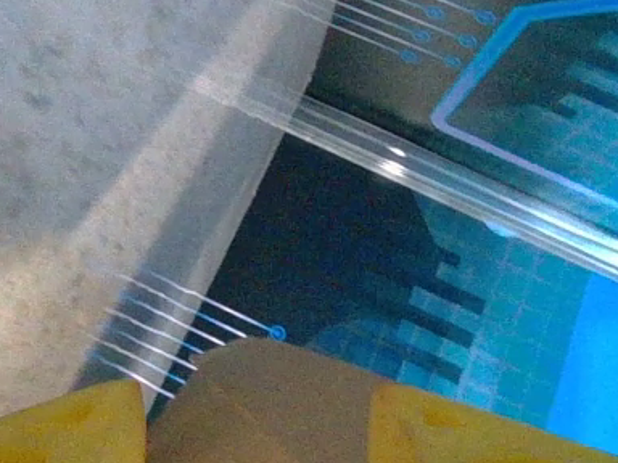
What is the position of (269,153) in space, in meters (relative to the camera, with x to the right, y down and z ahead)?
(-0.040, -0.078, 0.621)

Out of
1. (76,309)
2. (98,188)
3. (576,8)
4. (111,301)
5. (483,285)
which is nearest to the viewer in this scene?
(98,188)

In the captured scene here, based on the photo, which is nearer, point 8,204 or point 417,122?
point 8,204

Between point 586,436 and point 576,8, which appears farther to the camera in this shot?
point 586,436

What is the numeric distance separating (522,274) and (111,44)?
0.74m

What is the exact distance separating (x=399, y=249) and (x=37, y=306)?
65.8 cm

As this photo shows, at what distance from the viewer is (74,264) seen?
0.473ft

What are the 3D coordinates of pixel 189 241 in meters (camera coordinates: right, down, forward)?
(-0.064, 0.005, 0.330)

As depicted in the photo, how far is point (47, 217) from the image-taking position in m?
0.11

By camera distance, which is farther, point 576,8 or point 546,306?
point 546,306

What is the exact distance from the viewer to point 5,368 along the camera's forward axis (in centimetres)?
13.0

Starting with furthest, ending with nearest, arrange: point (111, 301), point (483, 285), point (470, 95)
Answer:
point (483, 285) → point (470, 95) → point (111, 301)

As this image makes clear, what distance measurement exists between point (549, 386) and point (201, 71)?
2.265 ft

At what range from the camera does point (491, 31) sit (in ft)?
1.80

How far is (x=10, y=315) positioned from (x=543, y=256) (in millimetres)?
760

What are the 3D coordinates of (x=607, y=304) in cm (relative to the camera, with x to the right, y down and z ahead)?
(35.7, 8.7, 79.6)

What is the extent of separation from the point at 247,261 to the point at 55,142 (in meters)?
0.64

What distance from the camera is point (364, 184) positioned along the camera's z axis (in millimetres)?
781

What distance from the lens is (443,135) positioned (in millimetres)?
731

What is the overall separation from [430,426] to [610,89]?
0.56m

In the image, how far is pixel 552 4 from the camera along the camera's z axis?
0.50m

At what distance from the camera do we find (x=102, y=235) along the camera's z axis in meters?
0.16

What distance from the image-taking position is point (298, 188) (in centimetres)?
76.6
